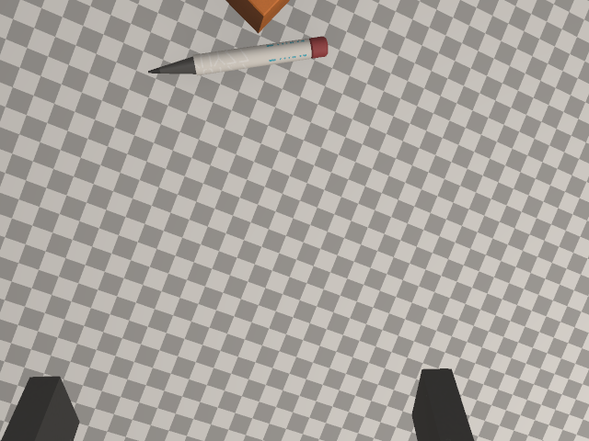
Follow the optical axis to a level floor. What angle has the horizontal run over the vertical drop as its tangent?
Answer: 10 deg.
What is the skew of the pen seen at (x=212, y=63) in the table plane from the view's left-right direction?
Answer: 10 deg.
